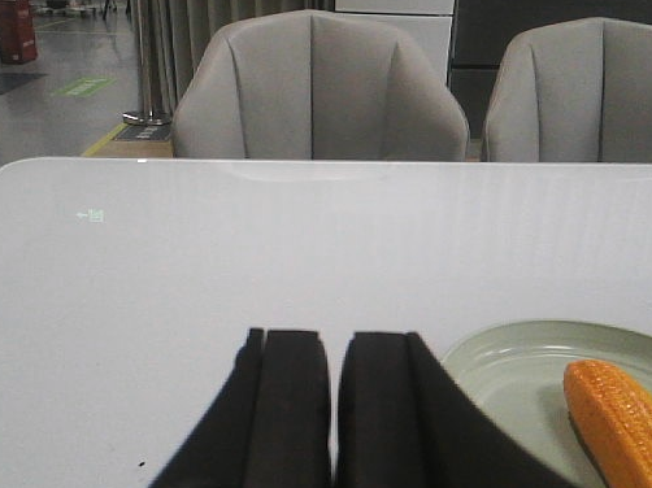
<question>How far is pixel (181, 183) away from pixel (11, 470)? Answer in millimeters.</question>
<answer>approx 462 millimeters</answer>
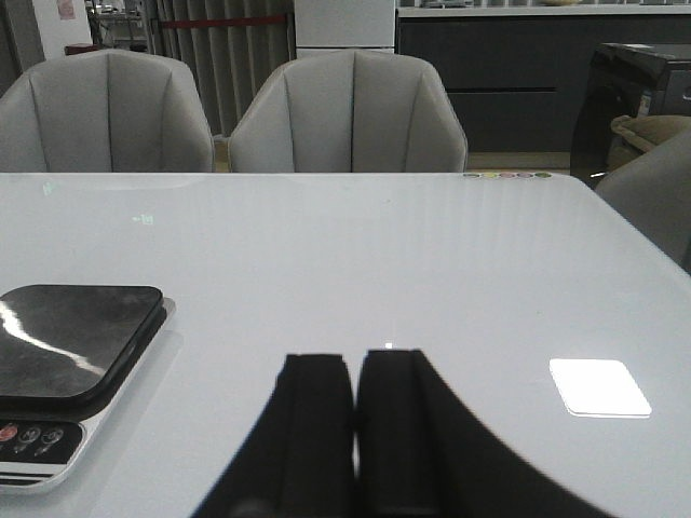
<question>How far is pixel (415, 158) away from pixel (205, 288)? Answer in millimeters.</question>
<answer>approx 652 millimeters</answer>
